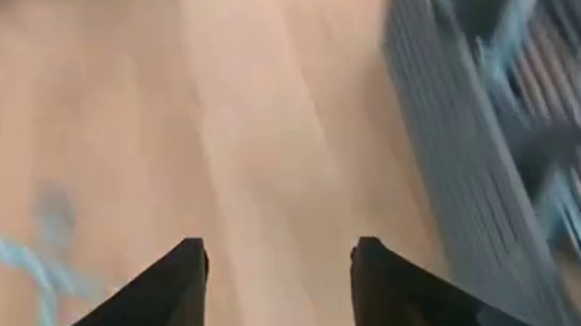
hey which is further back, the spot at (82, 98) or the spot at (480, 319)
=> spot at (82, 98)
hey which is further back, the spot at (515, 181) or the spot at (477, 257)
=> spot at (477, 257)
hey which is further back, the spot at (28, 325) or the spot at (154, 37)
=> spot at (154, 37)
Would you say the spot at (184, 190) sits under 0.5 m away from the camera?
=> Yes.
Measure the spot at (28, 325) to the spot at (515, 181), straight line. (in metres) No need to be exact. Number only.
=> 0.33
What's the length of the vector from the spot at (184, 190) to the spot at (154, 37), in metres? No need to be exact. Number only.
=> 0.16
